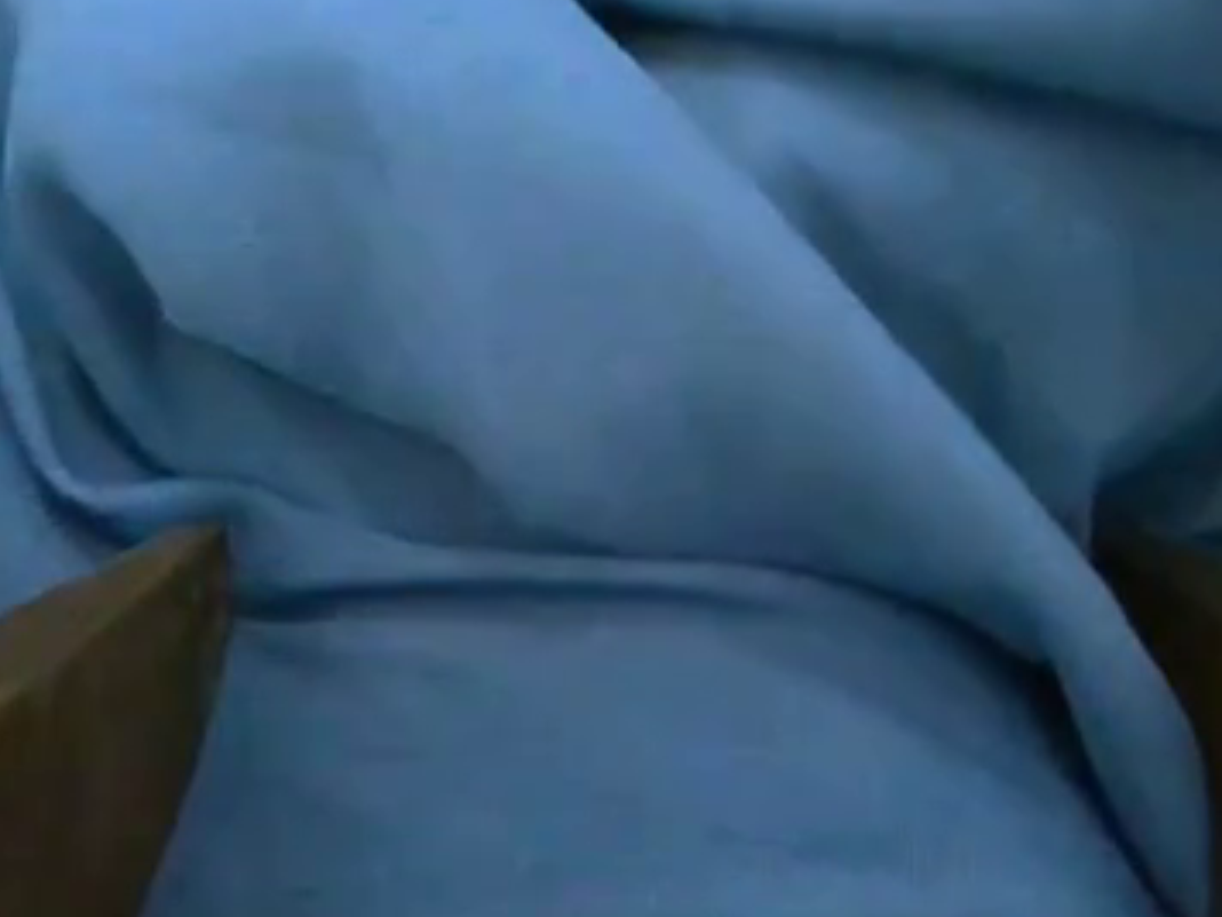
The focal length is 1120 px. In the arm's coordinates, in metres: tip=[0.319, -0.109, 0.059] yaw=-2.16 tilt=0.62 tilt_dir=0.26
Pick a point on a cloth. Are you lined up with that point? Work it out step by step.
Cloth: at (681, 204)
Spot straight below the gripper: (662, 587)
Offset right in the image: about 0.010 m
Offset up in the image: about 0.034 m
Image right, in the arm's axes = (cos(yaw), sin(yaw)) = (cos(-2.16), sin(-2.16)) = (-0.556, -0.831)
Image up, in the arm's axes = (-sin(yaw), cos(yaw)) = (0.831, -0.556)
Move = offset right * image right + offset up * image up = 0.010 * (-0.556, -0.831) + 0.034 * (0.831, -0.556) = (0.023, -0.027) m
Target = tip + move = (0.319, -0.109) + (0.023, -0.027) = (0.342, -0.136) m
Distance to move = sqrt(0.023^2 + (-0.027)^2) = 0.035 m
Lined up (within 0.02 m)? 0.035 >= 0.02, so no
